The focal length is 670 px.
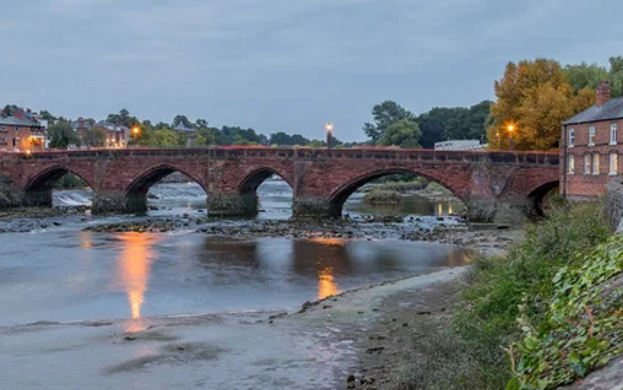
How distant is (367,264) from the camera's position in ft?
109

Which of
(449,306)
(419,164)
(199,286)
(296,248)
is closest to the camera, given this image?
(449,306)

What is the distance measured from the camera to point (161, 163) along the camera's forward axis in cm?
6802

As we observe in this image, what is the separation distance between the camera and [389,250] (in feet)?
127

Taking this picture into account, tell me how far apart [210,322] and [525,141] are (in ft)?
174

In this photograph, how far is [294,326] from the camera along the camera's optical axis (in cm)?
1724

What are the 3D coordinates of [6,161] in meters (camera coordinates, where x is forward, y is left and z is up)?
(74.54, 34.43, 3.76)

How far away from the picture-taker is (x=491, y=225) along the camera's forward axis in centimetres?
5172

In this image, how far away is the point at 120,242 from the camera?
137 ft

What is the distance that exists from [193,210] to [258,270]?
40009 mm

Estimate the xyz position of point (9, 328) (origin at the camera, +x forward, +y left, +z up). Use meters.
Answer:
(18.14, 8.30, -3.66)

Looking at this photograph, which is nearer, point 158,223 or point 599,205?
point 599,205

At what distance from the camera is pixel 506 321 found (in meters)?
11.8

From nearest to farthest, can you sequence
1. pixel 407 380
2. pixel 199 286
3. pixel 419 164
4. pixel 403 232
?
pixel 407 380, pixel 199 286, pixel 403 232, pixel 419 164

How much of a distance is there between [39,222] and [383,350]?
154 feet

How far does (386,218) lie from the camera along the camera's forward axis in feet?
191

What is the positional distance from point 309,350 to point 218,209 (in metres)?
51.0

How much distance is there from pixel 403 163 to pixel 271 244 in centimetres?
2028

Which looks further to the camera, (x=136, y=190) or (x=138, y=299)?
(x=136, y=190)

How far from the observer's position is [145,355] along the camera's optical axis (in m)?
14.6

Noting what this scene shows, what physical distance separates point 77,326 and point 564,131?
44.2 meters

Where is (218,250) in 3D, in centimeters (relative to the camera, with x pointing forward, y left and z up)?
(3852, 540, -318)

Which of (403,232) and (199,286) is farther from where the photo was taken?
(403,232)
